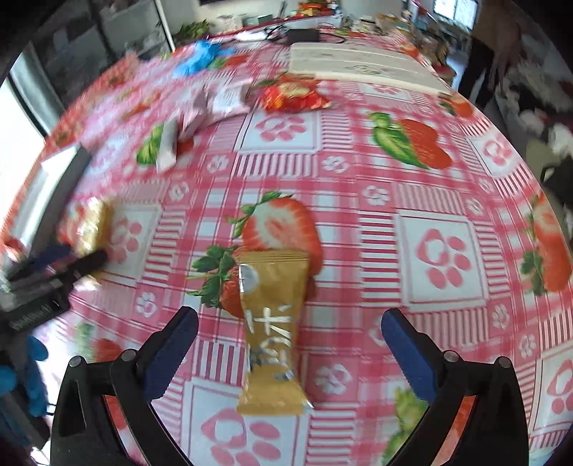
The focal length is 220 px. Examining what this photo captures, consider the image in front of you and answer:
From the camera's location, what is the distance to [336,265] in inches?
5.12

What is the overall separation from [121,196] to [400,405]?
0.28 m

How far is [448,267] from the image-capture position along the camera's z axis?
0.12 m

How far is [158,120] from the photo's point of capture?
219mm

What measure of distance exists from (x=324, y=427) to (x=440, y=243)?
139mm

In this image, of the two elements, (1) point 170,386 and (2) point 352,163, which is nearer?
(1) point 170,386

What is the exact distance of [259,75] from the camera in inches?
9.54

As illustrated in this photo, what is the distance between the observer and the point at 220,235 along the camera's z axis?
143 mm

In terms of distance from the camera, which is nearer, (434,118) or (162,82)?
(434,118)

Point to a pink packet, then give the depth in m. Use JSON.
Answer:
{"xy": [195, 115], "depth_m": 0.172}

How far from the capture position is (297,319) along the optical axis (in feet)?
0.35

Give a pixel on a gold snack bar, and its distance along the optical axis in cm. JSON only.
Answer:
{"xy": [274, 330], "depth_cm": 10.2}

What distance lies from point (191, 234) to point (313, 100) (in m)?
0.16

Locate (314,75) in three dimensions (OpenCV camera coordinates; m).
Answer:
(0.033, -0.218, 0.222)

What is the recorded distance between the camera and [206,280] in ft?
0.43

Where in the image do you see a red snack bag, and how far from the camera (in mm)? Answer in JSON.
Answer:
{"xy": [292, 95], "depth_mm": 163}

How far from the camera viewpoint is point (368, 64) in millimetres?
233

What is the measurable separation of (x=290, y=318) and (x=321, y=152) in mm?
130

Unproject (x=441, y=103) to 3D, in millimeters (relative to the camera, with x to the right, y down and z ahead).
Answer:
(213, -198, 206)

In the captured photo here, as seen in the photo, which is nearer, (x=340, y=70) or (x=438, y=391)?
(x=438, y=391)
